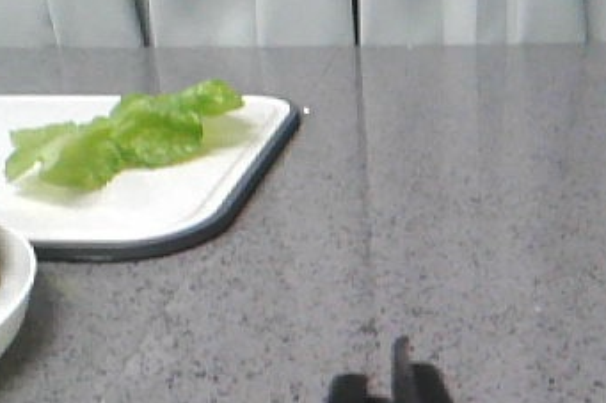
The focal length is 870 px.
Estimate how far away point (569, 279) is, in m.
0.359
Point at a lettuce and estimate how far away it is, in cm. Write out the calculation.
Pixel: (153, 130)
Edges: (5, 175), (243, 100)
Size in the image = √((243 - 5)² + (175 - 100)²) = 250 px
Actual size ≈ 14.1 cm
Depth = focal length × actual size / size in the image = 870 × 14.1 / 250 = 49.1 cm
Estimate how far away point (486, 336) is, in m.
0.320
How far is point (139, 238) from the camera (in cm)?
39.4
